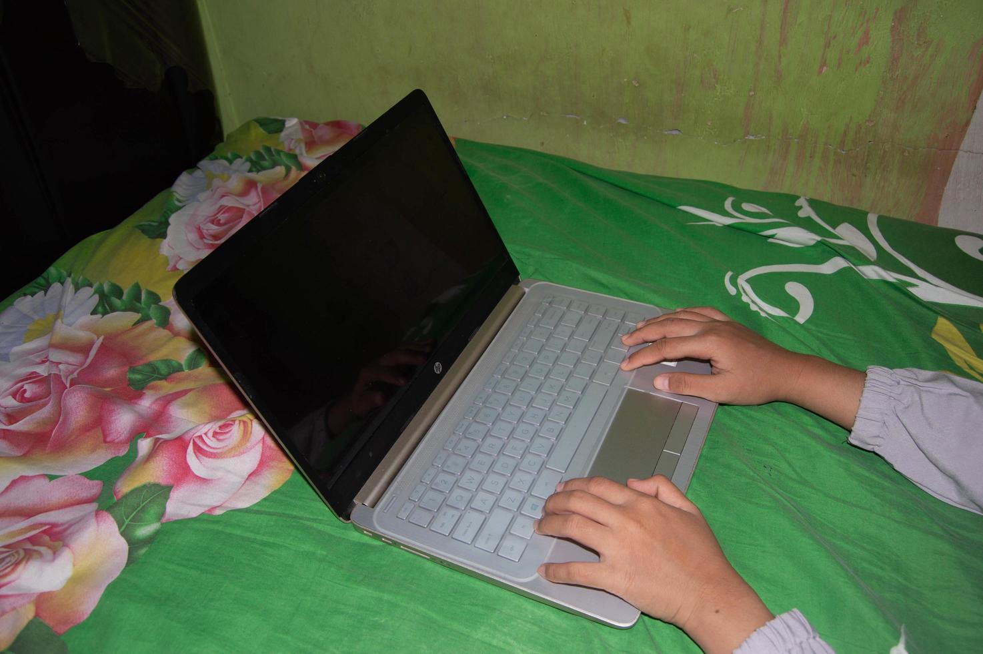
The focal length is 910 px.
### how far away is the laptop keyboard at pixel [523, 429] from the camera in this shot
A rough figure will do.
0.68 m

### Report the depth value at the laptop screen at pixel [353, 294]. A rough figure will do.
0.66 m

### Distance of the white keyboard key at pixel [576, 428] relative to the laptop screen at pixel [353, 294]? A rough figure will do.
0.19 m

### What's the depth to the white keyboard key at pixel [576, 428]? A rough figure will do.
0.68 m

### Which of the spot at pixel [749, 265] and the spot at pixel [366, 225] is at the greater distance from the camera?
The spot at pixel [749, 265]

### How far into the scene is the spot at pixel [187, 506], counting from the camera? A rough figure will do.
0.67 m

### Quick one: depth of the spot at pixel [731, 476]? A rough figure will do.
0.67 m

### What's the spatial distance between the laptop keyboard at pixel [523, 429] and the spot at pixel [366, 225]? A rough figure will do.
0.19 m

